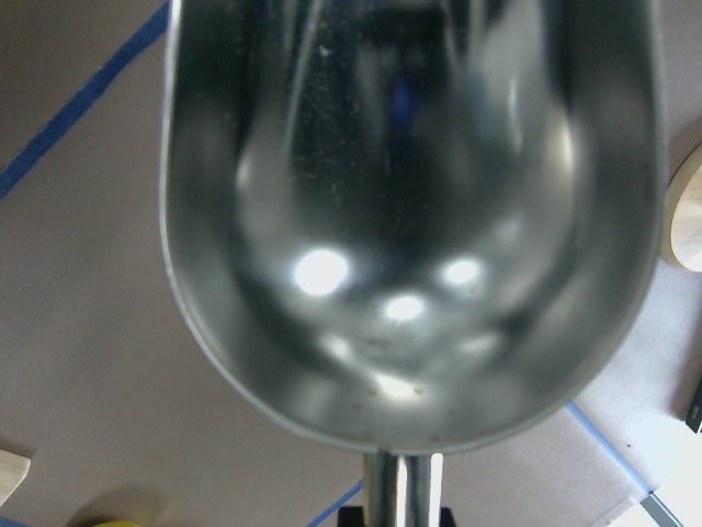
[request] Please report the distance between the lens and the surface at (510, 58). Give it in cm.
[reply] 12.9 centimeters.
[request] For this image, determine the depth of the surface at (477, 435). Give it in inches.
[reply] 4.4 inches.
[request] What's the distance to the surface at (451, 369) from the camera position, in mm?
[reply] 119 millimeters.
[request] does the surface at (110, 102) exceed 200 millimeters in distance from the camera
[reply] Yes.
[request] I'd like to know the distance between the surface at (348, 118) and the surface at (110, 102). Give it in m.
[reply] 0.211 meters.
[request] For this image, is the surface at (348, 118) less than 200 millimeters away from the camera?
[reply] Yes.
